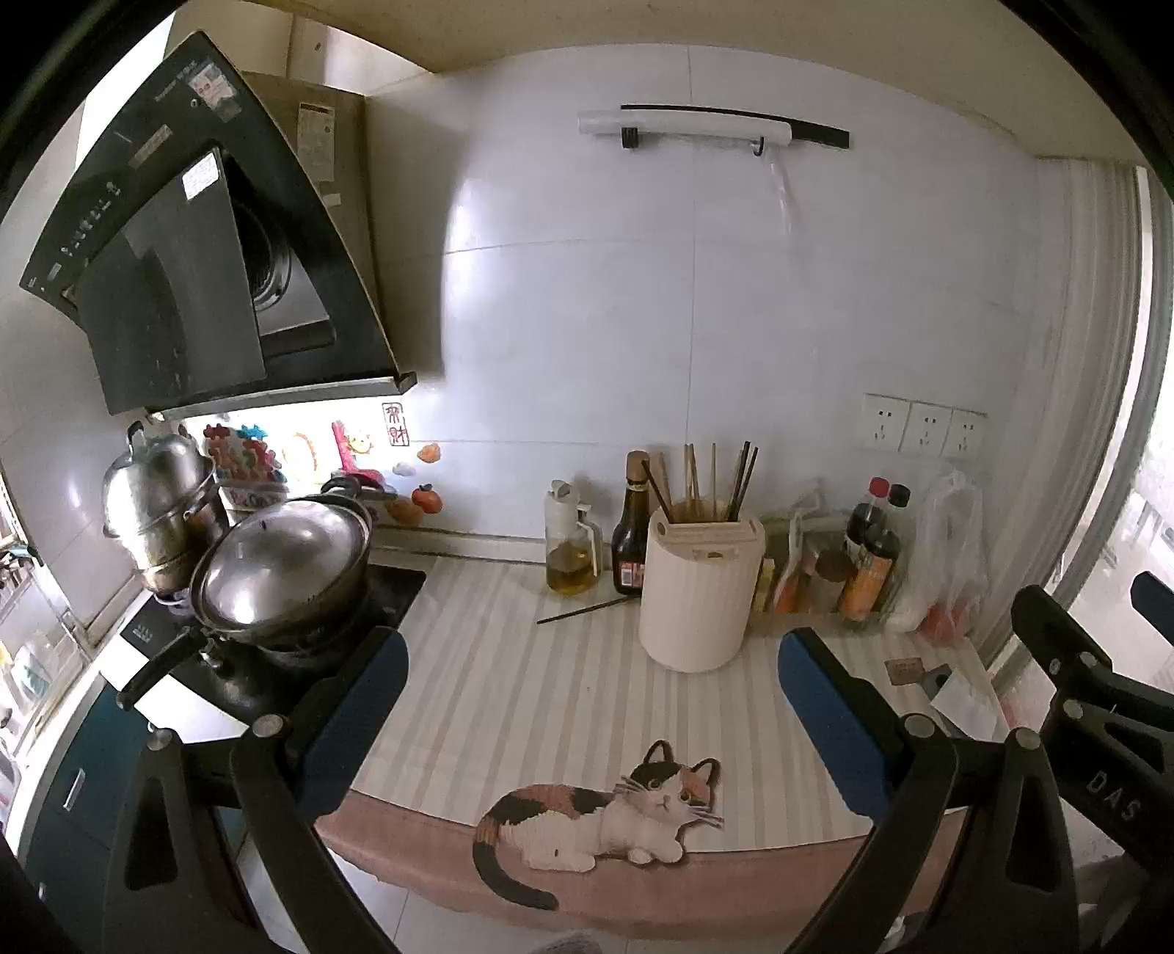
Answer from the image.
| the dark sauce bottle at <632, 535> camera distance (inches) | 25.2 |
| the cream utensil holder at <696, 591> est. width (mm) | 135 |
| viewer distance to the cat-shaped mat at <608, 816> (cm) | 40.4 |
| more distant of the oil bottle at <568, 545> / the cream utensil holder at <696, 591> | oil bottle |
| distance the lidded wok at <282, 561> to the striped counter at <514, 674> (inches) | 14.9 |
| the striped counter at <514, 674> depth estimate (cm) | 57.5 |
